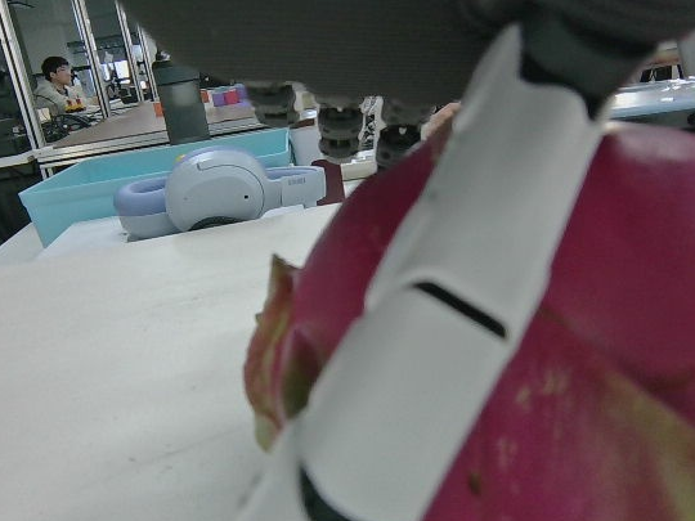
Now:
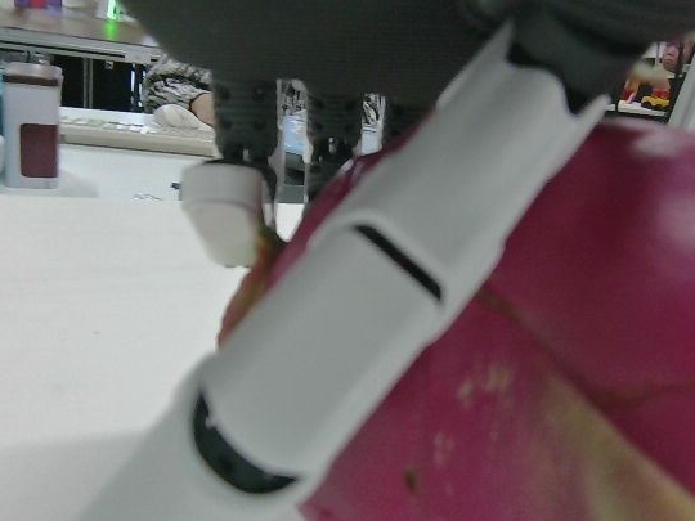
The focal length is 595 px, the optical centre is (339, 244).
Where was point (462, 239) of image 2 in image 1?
moved
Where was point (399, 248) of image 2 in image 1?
moved
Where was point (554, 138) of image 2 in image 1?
moved
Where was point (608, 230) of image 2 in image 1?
moved
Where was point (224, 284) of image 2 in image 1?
hidden
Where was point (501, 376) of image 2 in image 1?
moved
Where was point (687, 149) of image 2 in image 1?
moved
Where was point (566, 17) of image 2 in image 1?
on the gripper
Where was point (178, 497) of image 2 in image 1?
out of view
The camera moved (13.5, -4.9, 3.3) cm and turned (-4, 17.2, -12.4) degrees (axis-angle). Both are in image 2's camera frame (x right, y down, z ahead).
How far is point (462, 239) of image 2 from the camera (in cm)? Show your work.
In image 1: it moved, so can't triangulate
Estimated depth ≈ 6.4 cm
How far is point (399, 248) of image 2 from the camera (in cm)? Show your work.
In image 1: it moved, so can't triangulate
Estimated depth ≈ 6.5 cm
